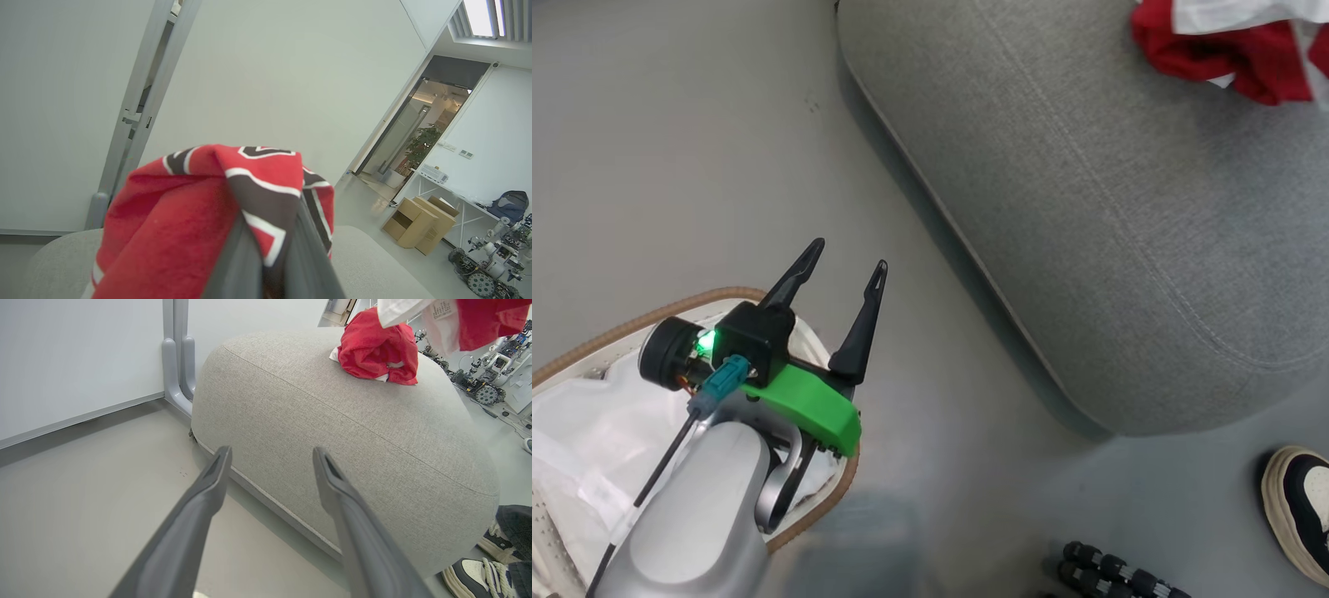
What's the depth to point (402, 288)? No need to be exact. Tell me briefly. The photo places point (402, 288) at a depth of 0.6m.
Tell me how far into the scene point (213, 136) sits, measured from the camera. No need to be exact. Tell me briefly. From the viewpoint of this photo, point (213, 136) is 0.7m away.
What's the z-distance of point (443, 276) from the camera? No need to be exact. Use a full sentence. From where the picture was taken, point (443, 276) is about 2.0m away.
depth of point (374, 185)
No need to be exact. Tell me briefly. The z-distance from the camera to point (374, 185) is 4.1m.
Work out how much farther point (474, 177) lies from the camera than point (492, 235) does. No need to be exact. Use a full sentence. Taking point (492, 235) as the reference, point (474, 177) is farther away by 0.5m.
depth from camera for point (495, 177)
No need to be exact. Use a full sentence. From where the picture was taken, point (495, 177) is about 2.5m away.
